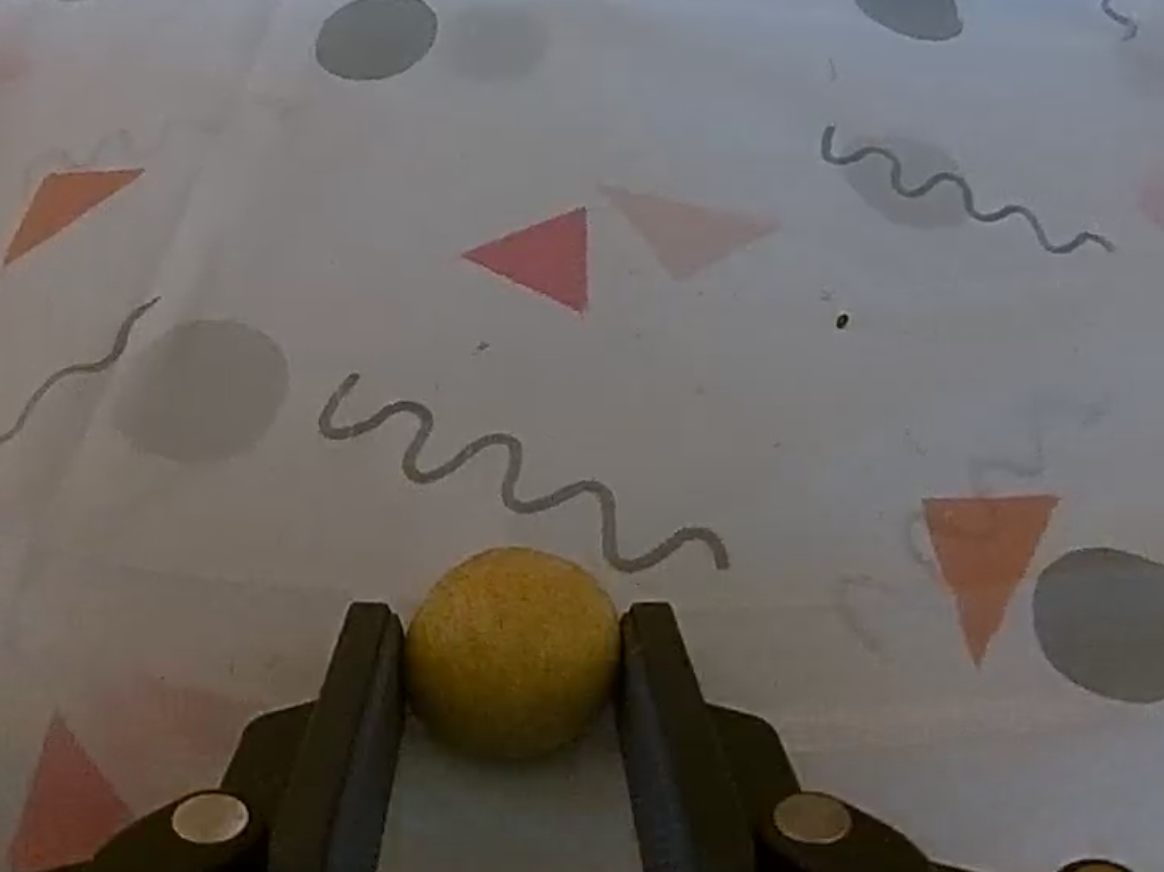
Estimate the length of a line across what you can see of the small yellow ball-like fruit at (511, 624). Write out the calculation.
Actual size ≈ 2.6 cm
Edges: (511, 547), (511, 762)
Apparent size = 762 - 547 = 215 px
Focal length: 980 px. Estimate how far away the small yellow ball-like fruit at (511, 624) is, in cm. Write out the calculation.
Distance from the camera = focal length · actual size / apparent size = 980 · 2.6 / 215 = 11.9 cm
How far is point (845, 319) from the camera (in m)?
0.167
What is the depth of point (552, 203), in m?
0.188
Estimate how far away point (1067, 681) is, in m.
0.119
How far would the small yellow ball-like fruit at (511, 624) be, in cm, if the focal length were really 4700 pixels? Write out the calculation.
Distance from the camera = focal length · actual size / apparent size = 4700 · 2.6 / 215 = 56.8 cm
